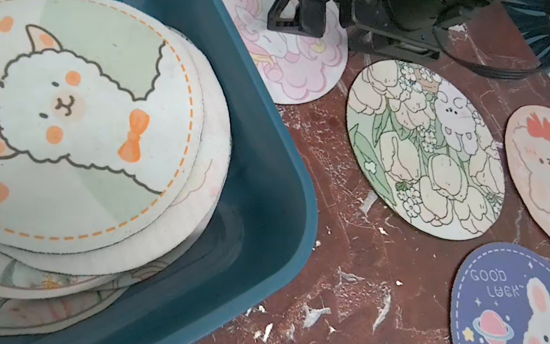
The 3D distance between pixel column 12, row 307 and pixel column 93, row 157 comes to 9.1 cm.
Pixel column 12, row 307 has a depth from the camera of 19.7 cm.
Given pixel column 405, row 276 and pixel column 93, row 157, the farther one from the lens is pixel column 405, row 276.
